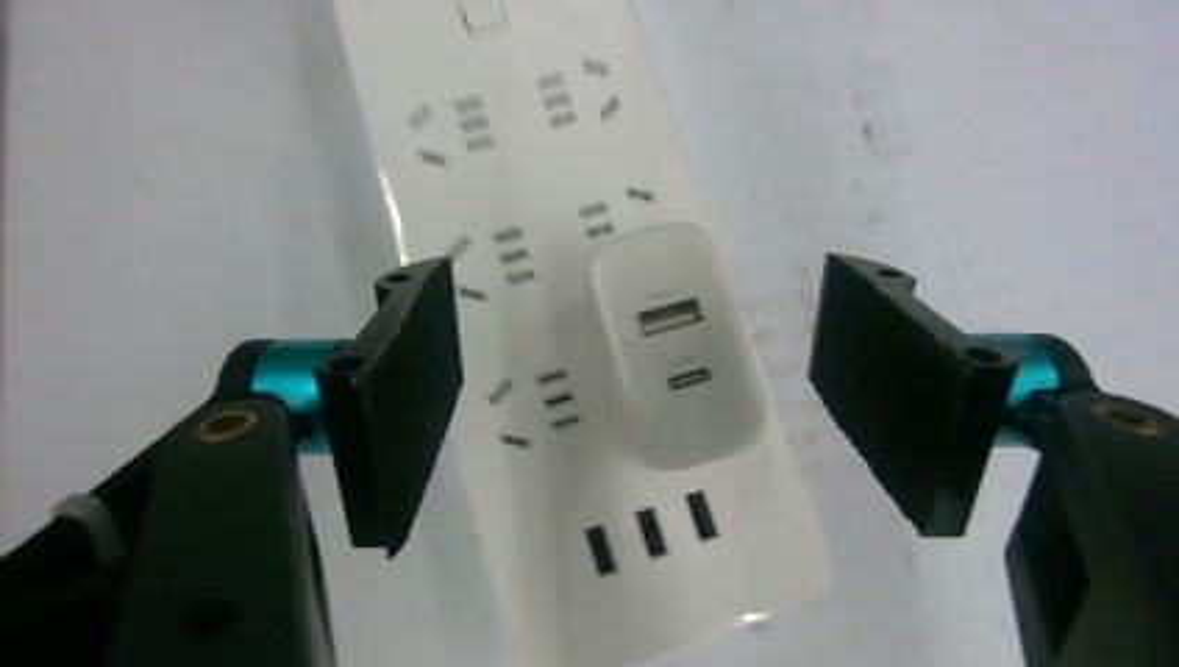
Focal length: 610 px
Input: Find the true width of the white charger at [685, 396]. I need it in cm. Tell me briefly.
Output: The true width of the white charger at [685, 396] is 3.7 cm.
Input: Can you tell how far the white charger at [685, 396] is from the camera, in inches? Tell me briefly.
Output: From the lens, the white charger at [685, 396] is about 6.4 in away.
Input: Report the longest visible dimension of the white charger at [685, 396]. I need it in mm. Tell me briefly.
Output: Physically, the white charger at [685, 396] is about 65 mm in length.
